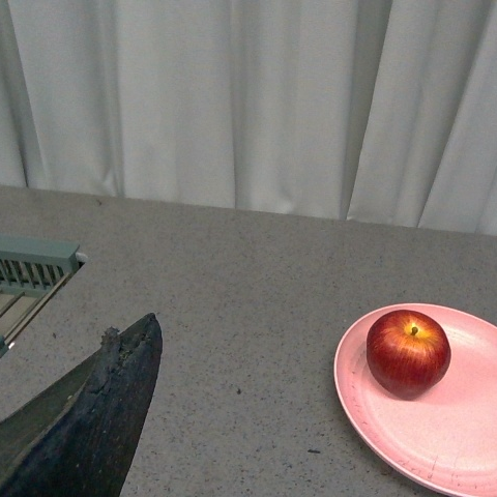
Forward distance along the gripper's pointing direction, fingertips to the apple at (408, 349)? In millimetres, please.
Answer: around 207 millimetres
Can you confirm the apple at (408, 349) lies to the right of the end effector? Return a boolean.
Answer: true
